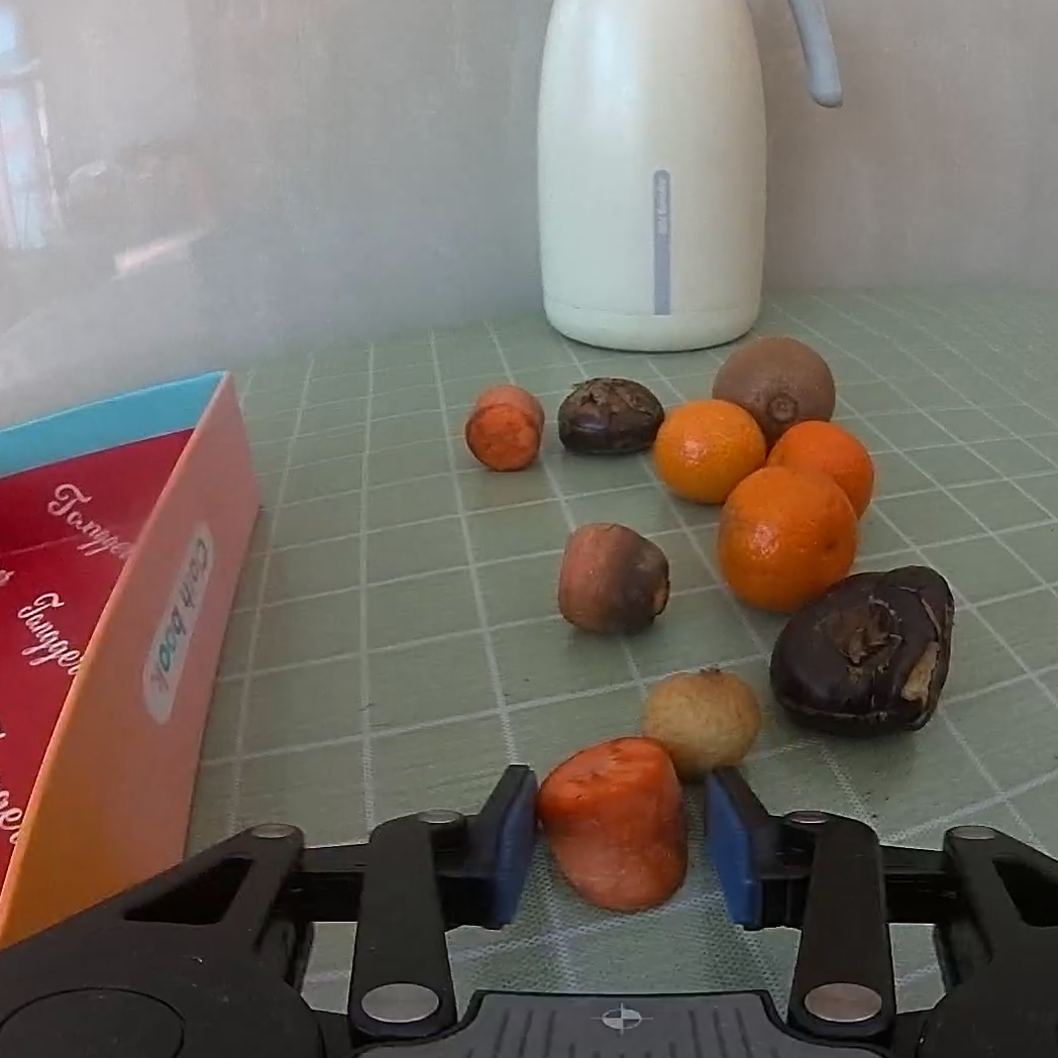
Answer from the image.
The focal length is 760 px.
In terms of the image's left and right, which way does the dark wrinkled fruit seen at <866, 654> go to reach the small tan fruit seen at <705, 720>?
Left
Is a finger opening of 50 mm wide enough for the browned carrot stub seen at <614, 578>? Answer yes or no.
Yes
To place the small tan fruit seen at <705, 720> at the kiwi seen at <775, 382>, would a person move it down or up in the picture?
Up
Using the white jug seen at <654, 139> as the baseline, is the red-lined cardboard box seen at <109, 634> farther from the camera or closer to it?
Closer
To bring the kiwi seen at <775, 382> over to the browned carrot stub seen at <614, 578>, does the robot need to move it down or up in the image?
Down
